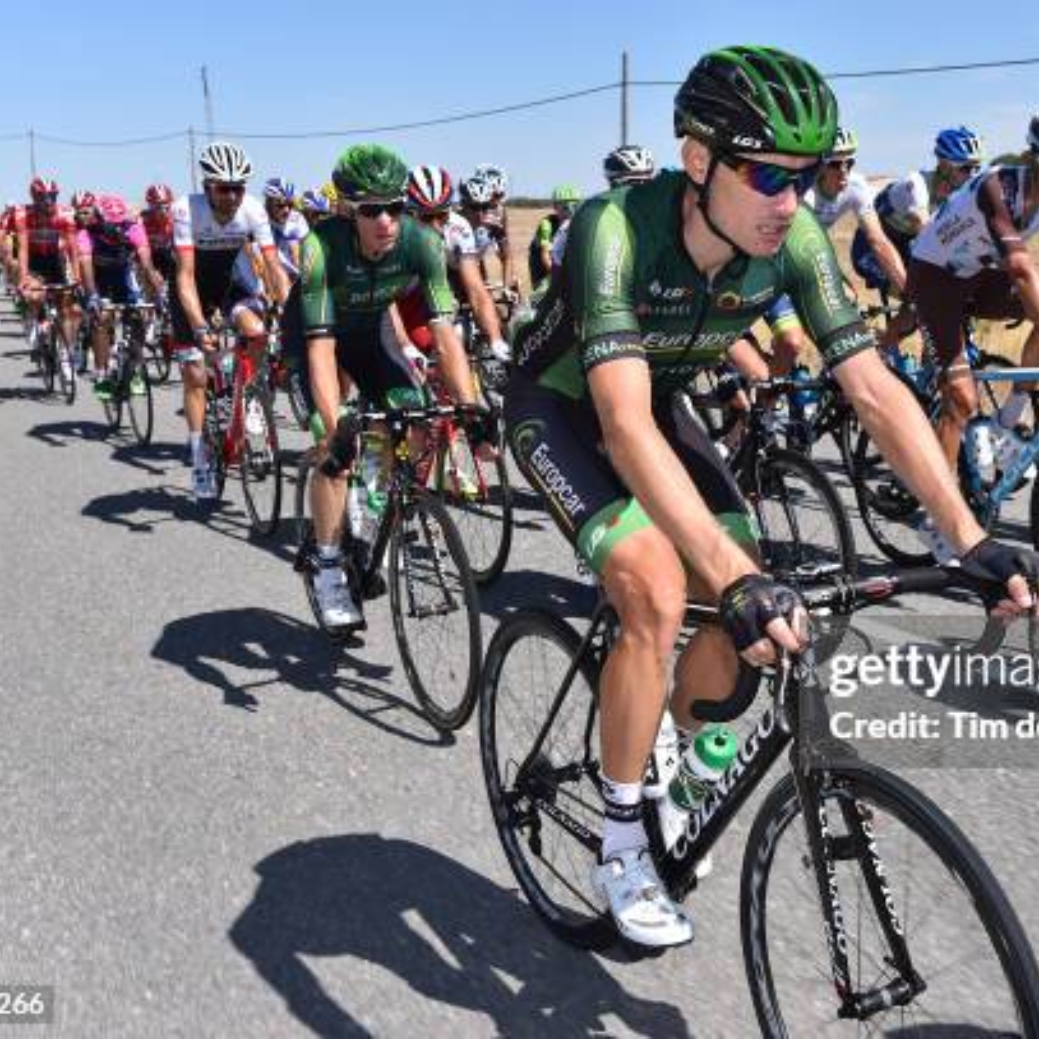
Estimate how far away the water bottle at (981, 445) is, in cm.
659.2
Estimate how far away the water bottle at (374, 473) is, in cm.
537.1
